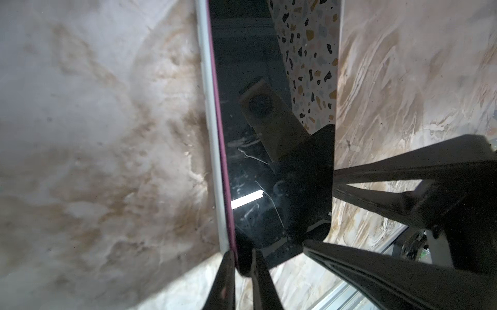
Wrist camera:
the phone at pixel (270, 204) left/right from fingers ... Right: 1.5 centimeters
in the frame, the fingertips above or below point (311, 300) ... Above
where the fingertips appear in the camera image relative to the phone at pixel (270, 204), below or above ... Below
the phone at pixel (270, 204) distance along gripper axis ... 1.7 centimeters
